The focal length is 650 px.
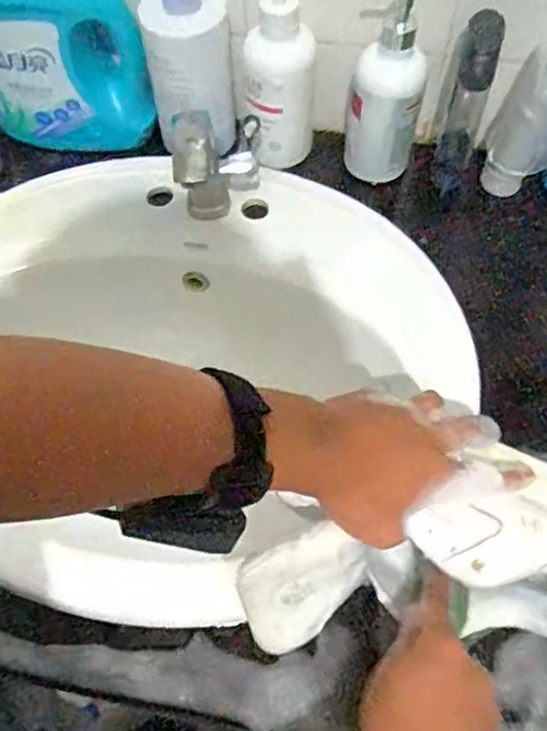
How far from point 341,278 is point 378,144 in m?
0.136

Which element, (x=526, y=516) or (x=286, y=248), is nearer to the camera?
(x=526, y=516)

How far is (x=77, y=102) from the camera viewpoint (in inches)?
24.94

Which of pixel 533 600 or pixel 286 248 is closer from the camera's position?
pixel 533 600

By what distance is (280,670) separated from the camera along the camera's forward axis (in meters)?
0.484

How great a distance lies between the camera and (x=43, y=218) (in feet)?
2.139

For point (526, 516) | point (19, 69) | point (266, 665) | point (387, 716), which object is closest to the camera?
point (387, 716)

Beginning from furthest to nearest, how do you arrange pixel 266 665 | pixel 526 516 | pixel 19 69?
pixel 19 69 > pixel 266 665 > pixel 526 516

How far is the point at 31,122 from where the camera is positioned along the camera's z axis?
25.62 inches

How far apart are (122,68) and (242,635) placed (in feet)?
1.675

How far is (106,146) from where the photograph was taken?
2.267 ft

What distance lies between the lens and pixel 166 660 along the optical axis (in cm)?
49.1

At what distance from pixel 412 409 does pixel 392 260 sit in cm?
23.2

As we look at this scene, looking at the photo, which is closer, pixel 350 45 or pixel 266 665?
pixel 266 665

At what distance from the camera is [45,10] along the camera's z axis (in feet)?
1.810

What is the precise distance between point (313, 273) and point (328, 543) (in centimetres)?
30.1

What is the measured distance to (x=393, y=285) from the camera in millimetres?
625

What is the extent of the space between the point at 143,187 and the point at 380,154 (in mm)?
246

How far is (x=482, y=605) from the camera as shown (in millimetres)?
475

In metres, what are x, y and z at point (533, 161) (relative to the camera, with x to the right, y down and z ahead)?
(0.254, -0.201, 0.634)

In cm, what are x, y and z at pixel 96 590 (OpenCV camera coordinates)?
(-13.7, 17.2, 50.4)

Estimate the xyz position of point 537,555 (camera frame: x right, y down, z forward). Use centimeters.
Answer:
(16.4, 11.7, 41.6)

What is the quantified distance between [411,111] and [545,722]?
50.7 cm
